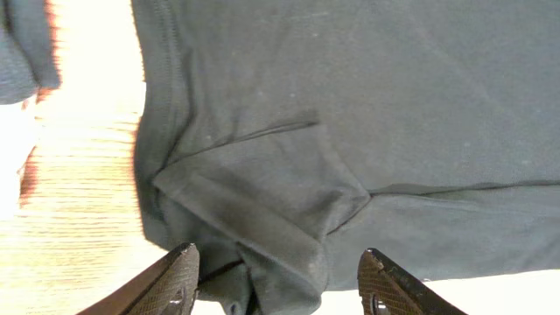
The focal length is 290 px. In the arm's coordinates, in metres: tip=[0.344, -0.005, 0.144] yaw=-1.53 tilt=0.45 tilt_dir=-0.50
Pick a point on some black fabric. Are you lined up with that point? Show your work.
Black fabric: at (28, 70)
Going straight down, the gripper lands at: (236, 184)
Gap right in the picture ≈ -0.130 m
Gap up in the picture ≈ 0.079 m
Picture right, in the arm's axes = (cos(yaw), sin(yaw)) = (cos(-1.53), sin(-1.53)) = (0.041, -0.999)
Picture up, in the arm's axes = (-sin(yaw), cos(yaw)) = (0.999, 0.041)
Move = gap right * picture right + gap up * picture up = -0.130 * (0.041, -0.999) + 0.079 * (0.999, 0.041) = (0.074, 0.133) m
Target = tip + move = (0.344, -0.005) + (0.074, 0.133) = (0.418, 0.128) m
Length of the move = sqrt(0.074^2 + 0.133^2) = 0.152 m
Lined up (within 0.02 m)? 0.152 >= 0.02, so no
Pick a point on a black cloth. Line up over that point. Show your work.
Black cloth: at (348, 131)
Going straight down, the gripper lands at: (236, 184)
Gap right in the picture ≈ 0.103 m
Gap up in the picture ≈ 0.047 m
Picture right, in the arm's axes = (cos(yaw), sin(yaw)) = (cos(-1.53), sin(-1.53)) = (0.041, -0.999)
Picture up, in the arm's axes = (-sin(yaw), cos(yaw)) = (0.999, 0.041)
Move = gap right * picture right + gap up * picture up = 0.103 * (0.041, -0.999) + 0.047 * (0.999, 0.041) = (0.051, -0.101) m
Target = tip + move = (0.344, -0.005) + (0.051, -0.101) = (0.395, -0.106) m
Length of the move = sqrt(0.051^2 + (-0.101)^2) = 0.113 m
Lined up to begin with (within 0.02 m)? 0.113 >= 0.02, so no
